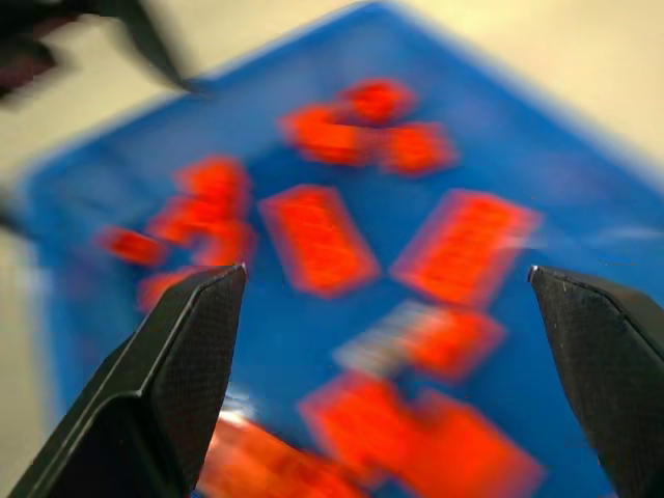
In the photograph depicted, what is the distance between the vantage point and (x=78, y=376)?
0.511ft

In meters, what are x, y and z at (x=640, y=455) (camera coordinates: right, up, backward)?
(0.050, -0.033, -0.065)

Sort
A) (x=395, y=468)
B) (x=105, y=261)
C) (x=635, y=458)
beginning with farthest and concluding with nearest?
(x=105, y=261), (x=395, y=468), (x=635, y=458)

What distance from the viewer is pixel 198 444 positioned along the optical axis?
7.1cm

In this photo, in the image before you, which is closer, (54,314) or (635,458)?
(635,458)

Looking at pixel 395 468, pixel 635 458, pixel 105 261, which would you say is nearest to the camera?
pixel 635 458

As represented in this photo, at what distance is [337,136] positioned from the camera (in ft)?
0.808

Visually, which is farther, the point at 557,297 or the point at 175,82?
the point at 175,82

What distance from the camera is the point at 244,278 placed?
10.3 cm

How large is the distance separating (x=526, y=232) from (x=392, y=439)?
4.48 inches

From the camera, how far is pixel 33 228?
0.636 feet

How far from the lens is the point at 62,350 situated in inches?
6.40

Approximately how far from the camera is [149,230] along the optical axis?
9.33 inches

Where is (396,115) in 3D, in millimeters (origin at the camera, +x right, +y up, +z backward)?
(43, 81, -249)

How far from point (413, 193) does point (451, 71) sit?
0.251ft

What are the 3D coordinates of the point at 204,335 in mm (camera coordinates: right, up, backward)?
(-22, -16, -74)

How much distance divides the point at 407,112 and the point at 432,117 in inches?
0.64

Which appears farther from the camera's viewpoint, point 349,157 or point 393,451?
point 349,157

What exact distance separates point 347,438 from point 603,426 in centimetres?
10.4

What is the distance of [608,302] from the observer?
0.072 metres

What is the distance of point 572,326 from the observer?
0.274 feet

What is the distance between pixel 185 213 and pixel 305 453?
148mm
